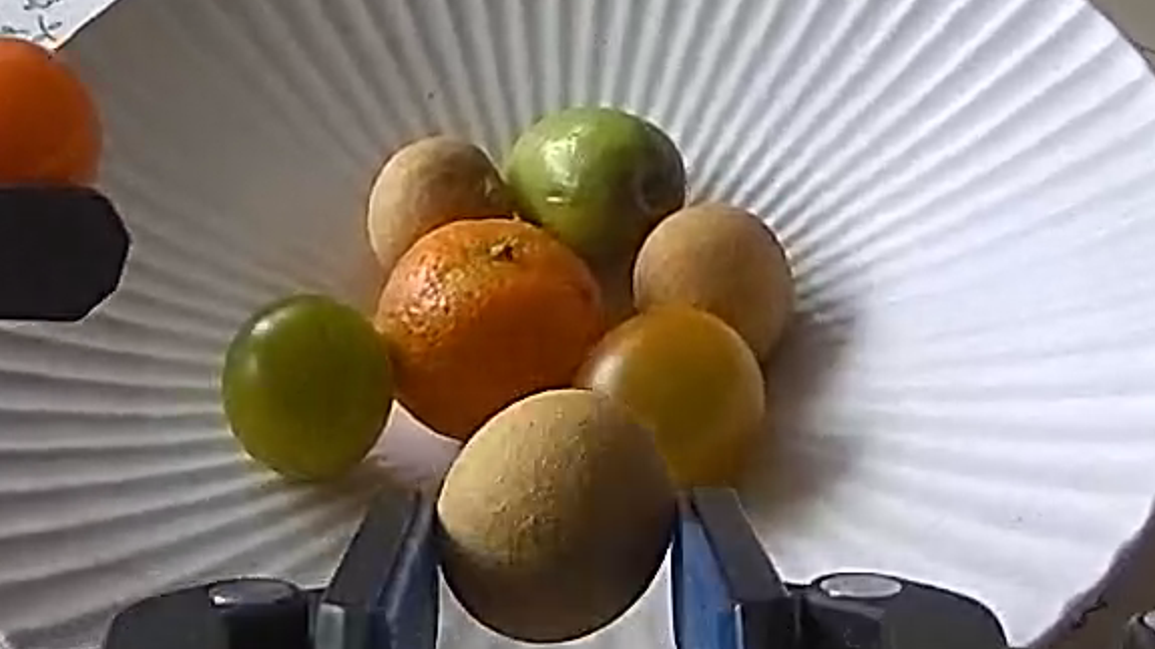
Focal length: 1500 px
How wide is the small tan round fruit at (557, 503) from the gripper's point of view?
A) 0.021 metres B) 0.036 metres
A)
Which object has the greater depth, the small tan round fruit at (557, 503) or the white plate at (981, 177)?
A) the white plate B) the small tan round fruit
A)
